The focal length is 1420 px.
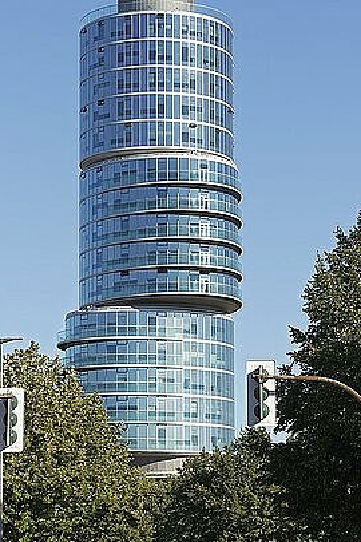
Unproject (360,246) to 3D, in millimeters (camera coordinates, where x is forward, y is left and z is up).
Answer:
(48793, -6173, 826)

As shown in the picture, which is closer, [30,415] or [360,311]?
[360,311]

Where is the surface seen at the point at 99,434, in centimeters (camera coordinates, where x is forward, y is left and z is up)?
(6482, 370, -746)

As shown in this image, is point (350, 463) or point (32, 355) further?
point (32, 355)

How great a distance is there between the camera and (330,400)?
1729 inches

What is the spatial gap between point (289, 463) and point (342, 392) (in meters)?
3.54

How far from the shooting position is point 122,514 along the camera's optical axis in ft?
201

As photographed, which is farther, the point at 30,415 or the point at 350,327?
the point at 30,415

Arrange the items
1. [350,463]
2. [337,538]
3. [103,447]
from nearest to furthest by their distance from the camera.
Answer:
[350,463] → [337,538] → [103,447]

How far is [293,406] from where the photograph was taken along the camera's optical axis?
1830 inches

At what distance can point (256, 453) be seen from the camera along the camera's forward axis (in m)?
50.1

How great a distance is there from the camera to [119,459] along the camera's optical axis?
227 feet

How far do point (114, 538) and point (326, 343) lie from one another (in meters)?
19.3

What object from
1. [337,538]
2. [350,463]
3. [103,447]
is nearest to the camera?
[350,463]

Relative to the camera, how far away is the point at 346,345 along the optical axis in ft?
147

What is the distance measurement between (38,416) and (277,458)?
13622 mm

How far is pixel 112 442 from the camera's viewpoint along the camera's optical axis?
69202 mm

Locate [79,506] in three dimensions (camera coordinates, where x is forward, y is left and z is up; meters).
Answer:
(56.16, 4.00, -9.33)

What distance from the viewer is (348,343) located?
4496 cm

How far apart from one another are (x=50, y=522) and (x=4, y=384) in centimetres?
588

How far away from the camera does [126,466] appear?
6778cm

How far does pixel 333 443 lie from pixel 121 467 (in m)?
22.2

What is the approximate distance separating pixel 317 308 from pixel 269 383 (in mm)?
20764
